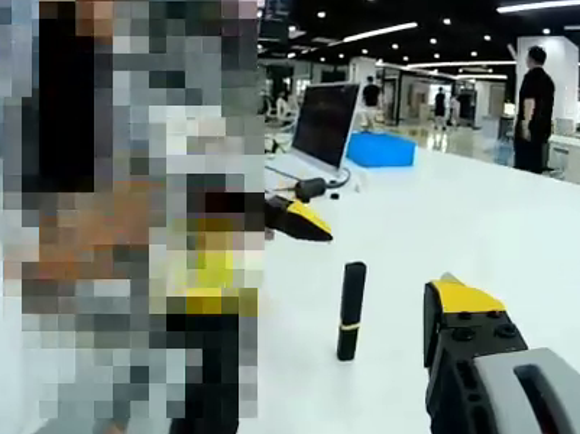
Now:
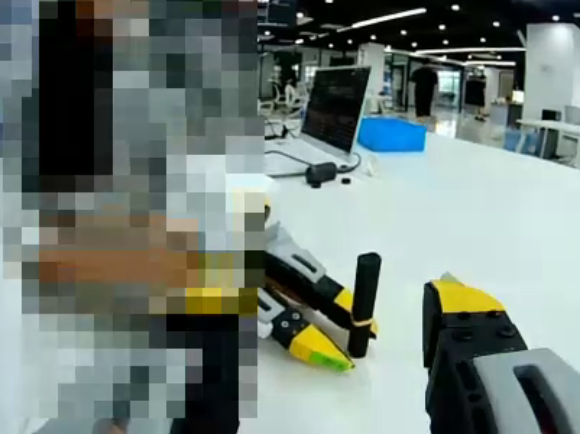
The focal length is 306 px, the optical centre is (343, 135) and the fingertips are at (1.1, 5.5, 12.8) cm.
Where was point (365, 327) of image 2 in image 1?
[352, 331]
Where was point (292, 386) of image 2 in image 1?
[284, 388]
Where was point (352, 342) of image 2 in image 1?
[341, 345]
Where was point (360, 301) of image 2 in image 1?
[348, 306]
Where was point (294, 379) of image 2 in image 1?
[285, 382]
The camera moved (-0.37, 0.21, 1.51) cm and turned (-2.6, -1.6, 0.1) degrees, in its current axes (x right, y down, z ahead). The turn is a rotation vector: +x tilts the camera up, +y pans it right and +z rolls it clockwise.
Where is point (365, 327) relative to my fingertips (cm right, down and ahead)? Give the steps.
In image 1: (352, 331)
Lens distortion: too large to triangulate
Depth by eye ≈ 19.5 cm
Right of the camera ≈ 1.6 cm
Down from the camera ≈ 14.3 cm
Offset = (right, down, depth) - fingertips = (1.6, 14.3, 19.5) - (1.1, 5.5, 12.8) = (0.5, 8.8, 6.7) cm
Is that point where the fingertips would close? no
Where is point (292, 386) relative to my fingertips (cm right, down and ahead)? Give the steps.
In image 1: (284, 388)
Lens distortion: too large to triangulate
Depth by eye ≈ 17.0 cm
Right of the camera ≈ -3.8 cm
Down from the camera ≈ 18.9 cm
Offset = (right, down, depth) - fingertips = (-3.8, 18.9, 17.0) - (1.1, 5.5, 12.8) = (-4.9, 13.4, 4.2) cm
Is that point where the fingertips would close? no
